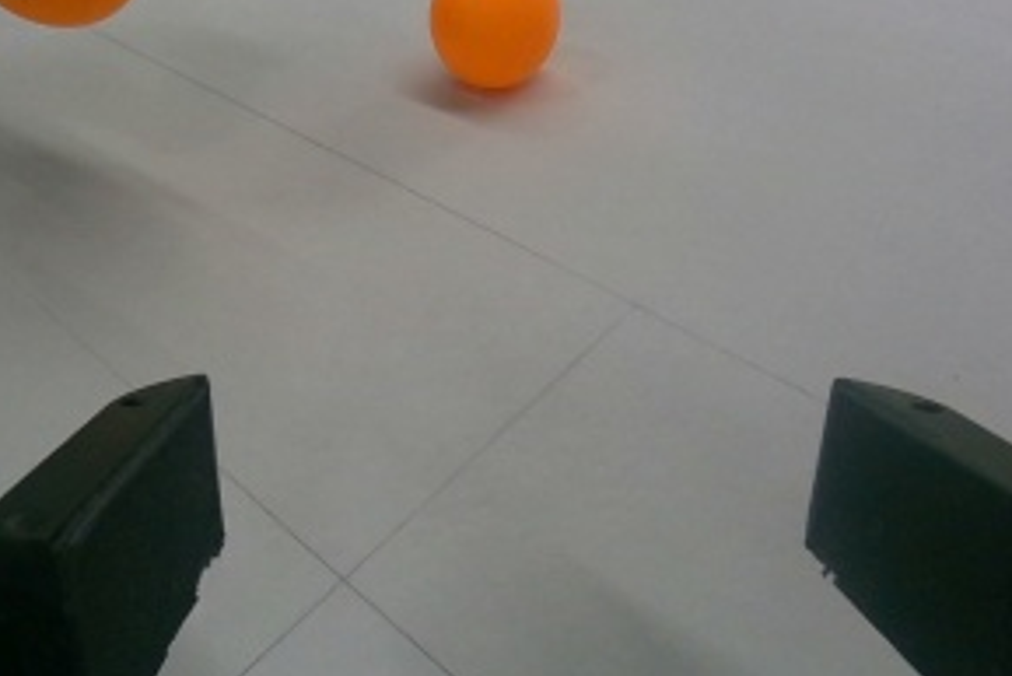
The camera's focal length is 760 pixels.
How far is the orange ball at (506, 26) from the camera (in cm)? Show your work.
Actual size ≈ 3.7 cm
Endpoints: (432, 26), (558, 26)
Size in the image = 558 - 432 = 126 px
Depth = focal length × actual size / size in the image = 760 × 3.7 / 126 = 22.3 cm
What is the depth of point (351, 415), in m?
0.160
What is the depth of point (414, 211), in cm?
20.5
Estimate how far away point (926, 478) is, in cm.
7.5
